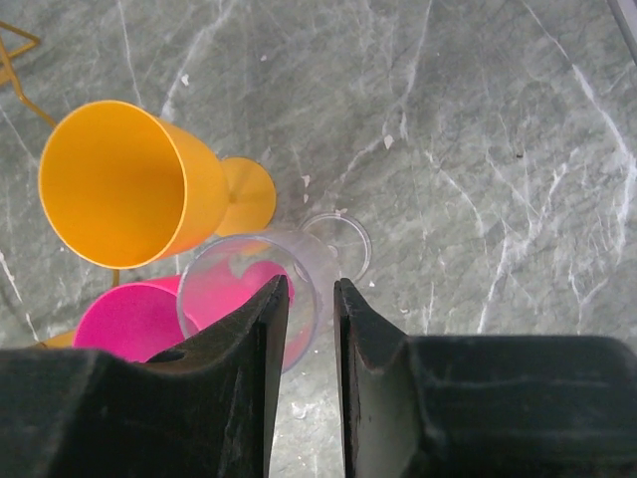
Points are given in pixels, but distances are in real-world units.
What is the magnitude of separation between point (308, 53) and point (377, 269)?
198 millimetres

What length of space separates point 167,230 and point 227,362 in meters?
0.214

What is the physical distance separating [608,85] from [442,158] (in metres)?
0.138

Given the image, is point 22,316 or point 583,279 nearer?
point 583,279

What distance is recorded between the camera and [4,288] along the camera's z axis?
1.317 feet

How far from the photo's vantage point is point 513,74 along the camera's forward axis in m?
0.315

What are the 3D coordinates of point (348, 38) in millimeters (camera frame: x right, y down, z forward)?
(20, -169, 333)

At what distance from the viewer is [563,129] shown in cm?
31.1

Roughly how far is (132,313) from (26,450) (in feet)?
0.725

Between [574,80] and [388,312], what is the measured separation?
240mm

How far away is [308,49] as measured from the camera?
339mm

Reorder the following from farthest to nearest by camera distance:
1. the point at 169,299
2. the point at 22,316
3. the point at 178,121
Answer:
1. the point at 22,316
2. the point at 178,121
3. the point at 169,299

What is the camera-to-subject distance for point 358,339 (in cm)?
8.5

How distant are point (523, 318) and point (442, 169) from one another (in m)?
0.140

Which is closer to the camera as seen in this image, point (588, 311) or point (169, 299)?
point (169, 299)

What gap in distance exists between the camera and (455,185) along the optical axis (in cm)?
32.6

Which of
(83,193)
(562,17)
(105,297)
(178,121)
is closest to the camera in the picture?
(105,297)

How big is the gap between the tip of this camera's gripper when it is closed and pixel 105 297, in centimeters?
12.0

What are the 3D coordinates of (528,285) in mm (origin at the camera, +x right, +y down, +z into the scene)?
(167, 41, 321)

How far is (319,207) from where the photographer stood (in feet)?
1.132

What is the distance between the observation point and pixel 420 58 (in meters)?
0.325

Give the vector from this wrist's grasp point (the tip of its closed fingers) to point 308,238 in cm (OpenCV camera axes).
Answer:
(-1.3, -1.5, 19.9)

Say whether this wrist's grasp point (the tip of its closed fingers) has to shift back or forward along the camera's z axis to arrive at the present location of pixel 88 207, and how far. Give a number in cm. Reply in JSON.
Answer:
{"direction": "forward", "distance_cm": 7.1}

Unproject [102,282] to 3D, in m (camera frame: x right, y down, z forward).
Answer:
(-0.221, 0.045, 0.383)

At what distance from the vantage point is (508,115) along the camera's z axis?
1.040ft

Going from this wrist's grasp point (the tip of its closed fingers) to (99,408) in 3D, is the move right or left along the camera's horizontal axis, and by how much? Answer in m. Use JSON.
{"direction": "left", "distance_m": 0.016}

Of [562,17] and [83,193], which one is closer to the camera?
[83,193]
